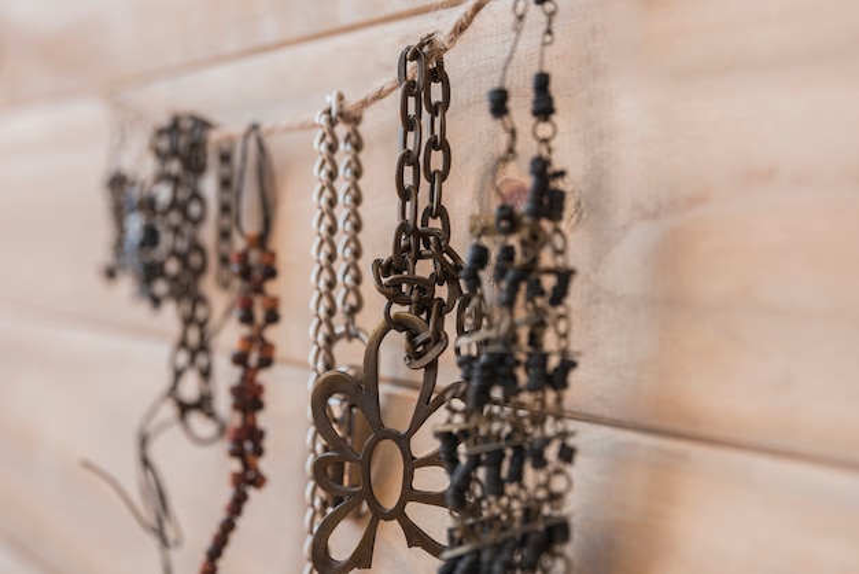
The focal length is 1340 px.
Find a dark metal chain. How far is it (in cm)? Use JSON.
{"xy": [420, 223], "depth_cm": 65.0}
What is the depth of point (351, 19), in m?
0.76
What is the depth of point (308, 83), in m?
0.80
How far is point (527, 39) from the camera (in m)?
0.64
